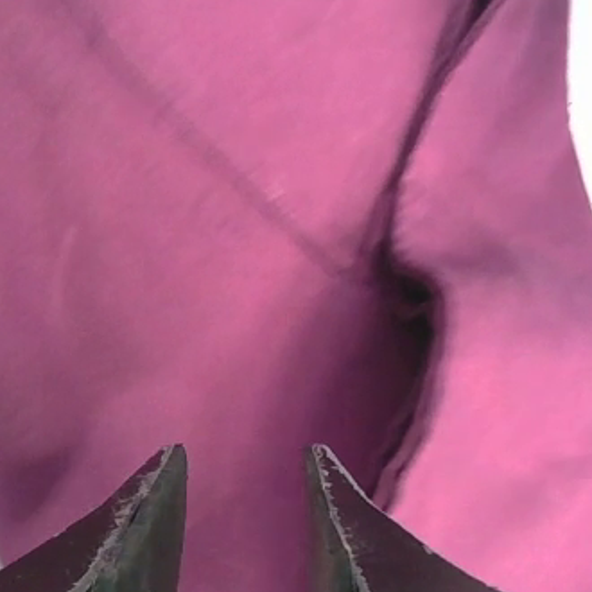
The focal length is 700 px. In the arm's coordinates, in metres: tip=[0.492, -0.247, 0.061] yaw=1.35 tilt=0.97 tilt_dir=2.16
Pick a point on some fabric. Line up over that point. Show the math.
Fabric: at (158, 151)
Going straight down, the gripper lands at: (134, 412)
Error right in the picture: about 0.010 m
Error up in the picture: about 0.064 m
Picture right, in the arm's axes = (cos(yaw), sin(yaw)) = (cos(1.35), sin(1.35)) = (0.219, 0.976)
Picture up, in the arm's axes = (-sin(yaw), cos(yaw)) = (-0.976, 0.219)
Move = error right * picture right + error up * picture up = 0.010 * (0.219, 0.976) + 0.064 * (-0.976, 0.219) = (-0.060, 0.024) m
Target = tip + move = (0.492, -0.247) + (-0.060, 0.024) = (0.432, -0.223) m
Length of the move = sqrt((-0.060)^2 + 0.024^2) = 0.065 m
Lined up before the move (within 0.02 m)? 0.065 >= 0.02, so no
